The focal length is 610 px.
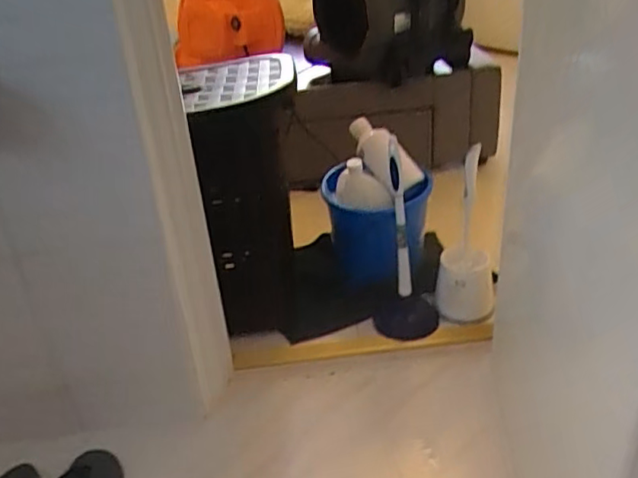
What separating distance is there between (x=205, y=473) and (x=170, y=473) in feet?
0.276

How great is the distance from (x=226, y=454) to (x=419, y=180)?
2.286 feet

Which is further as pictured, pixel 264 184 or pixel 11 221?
pixel 264 184

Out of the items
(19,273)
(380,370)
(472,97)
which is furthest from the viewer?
(472,97)

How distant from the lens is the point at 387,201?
1.393 m

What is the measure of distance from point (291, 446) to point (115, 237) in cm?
50.9

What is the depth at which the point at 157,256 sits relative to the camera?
1073 millimetres

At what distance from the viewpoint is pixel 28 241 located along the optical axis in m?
1.040

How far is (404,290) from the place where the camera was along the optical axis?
131.0 cm

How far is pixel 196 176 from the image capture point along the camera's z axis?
1.377 metres

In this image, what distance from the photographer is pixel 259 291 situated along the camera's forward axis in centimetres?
157.9

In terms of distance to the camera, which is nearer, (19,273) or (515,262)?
(19,273)

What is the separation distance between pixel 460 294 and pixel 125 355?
2.311 ft

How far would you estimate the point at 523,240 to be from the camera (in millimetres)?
1324

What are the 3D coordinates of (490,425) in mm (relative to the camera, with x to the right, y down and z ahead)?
(315, 343, 1112)

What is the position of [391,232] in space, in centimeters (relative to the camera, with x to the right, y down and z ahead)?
(15.6, -1.4, 129.6)

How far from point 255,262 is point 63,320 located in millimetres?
519

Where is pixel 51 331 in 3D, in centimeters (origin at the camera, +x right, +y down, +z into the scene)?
(-50.0, 17.3, 113.0)

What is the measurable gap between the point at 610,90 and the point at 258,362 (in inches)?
36.13

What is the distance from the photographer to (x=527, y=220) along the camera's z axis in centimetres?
134.3

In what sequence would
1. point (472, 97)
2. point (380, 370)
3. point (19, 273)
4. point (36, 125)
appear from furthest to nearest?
point (472, 97) > point (380, 370) > point (19, 273) > point (36, 125)

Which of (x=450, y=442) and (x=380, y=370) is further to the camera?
(x=380, y=370)

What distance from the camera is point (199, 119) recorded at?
43.47 inches
